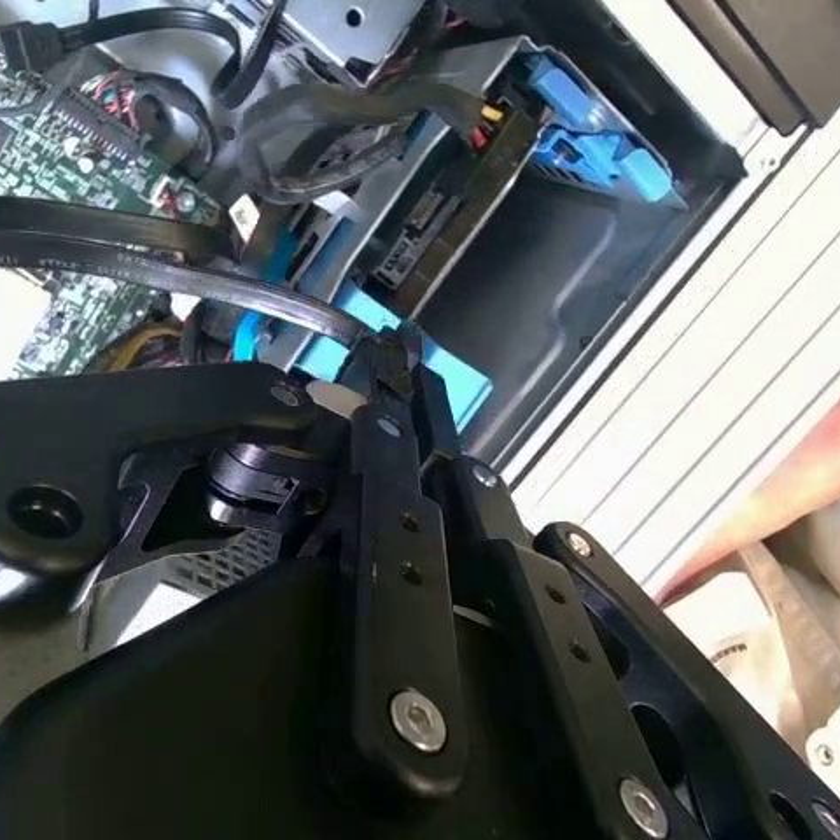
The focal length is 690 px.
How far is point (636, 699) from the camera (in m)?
0.10
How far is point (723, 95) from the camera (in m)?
0.17
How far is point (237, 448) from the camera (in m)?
0.10
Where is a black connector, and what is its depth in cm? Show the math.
Pixel: (32, 48)
Opposite edges: (6, 54), (61, 38)
Span in the image = √((61 − 6)² + (54 − 38)²) = 57 px
Real span ≈ 1.9 cm
Depth = focal length × real span / span in the image = 690 × 1.9 / 57 = 23.0 cm
